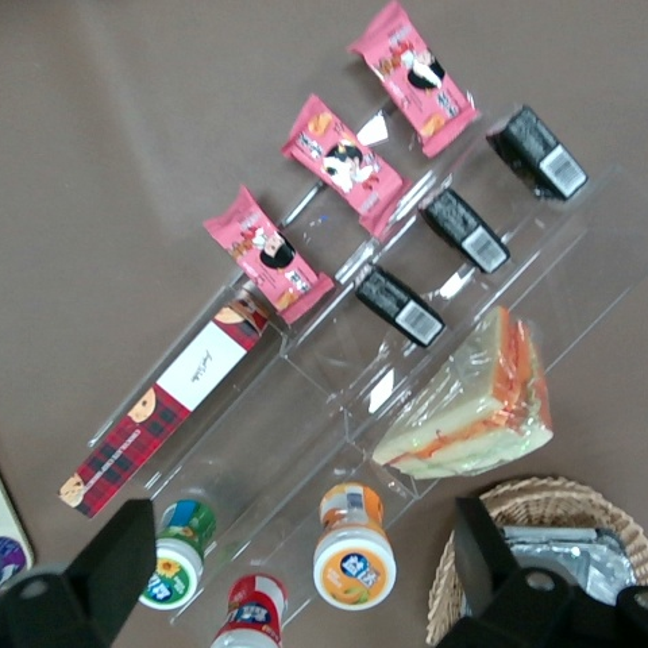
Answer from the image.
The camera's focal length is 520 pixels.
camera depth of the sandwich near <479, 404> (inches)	12
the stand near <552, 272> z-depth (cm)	54
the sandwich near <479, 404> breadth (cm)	12
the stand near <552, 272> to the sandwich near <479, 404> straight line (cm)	29
